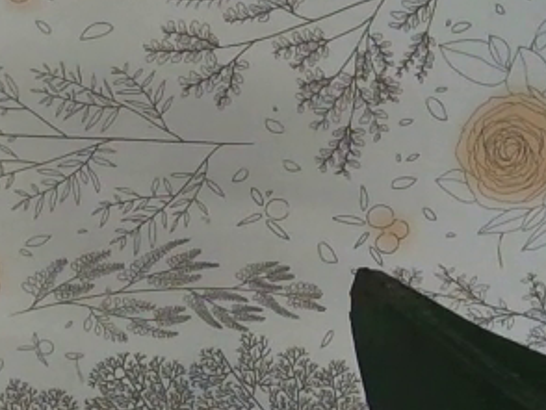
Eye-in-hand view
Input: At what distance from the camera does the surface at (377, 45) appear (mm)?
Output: About 257mm
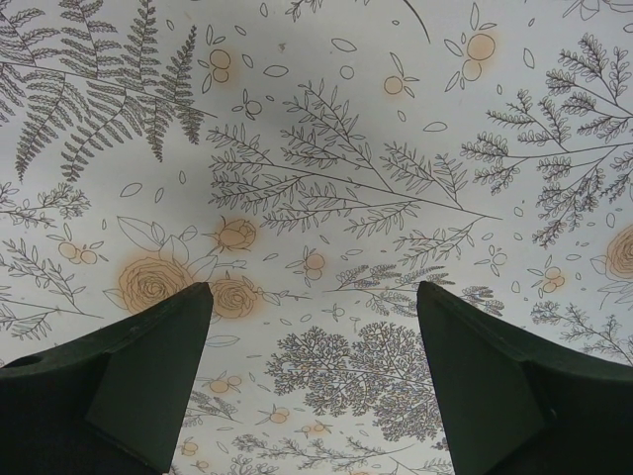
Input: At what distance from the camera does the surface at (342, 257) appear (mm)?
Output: About 214mm
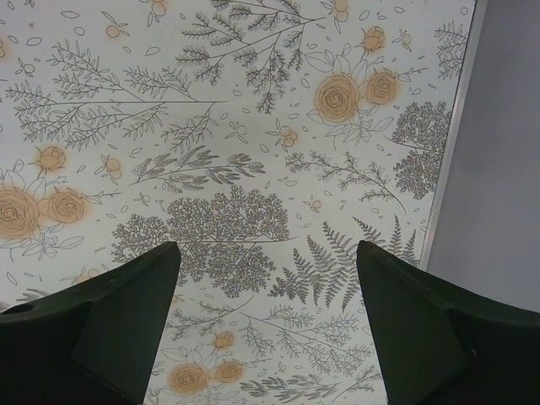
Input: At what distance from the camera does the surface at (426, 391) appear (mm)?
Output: About 83mm
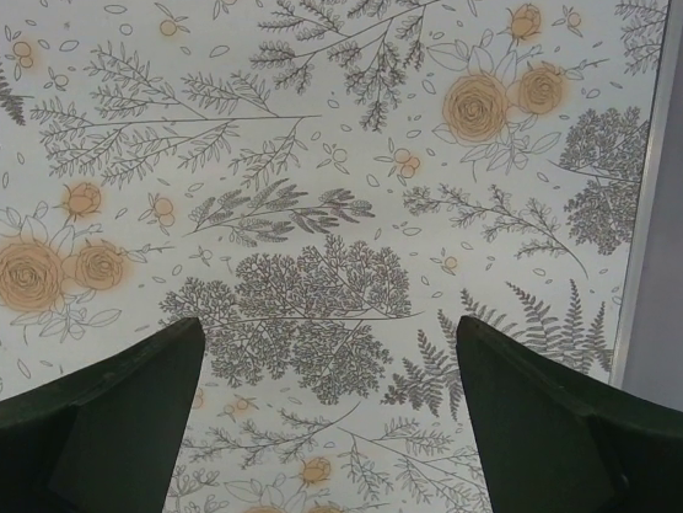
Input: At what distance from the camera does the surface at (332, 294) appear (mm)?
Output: About 296mm
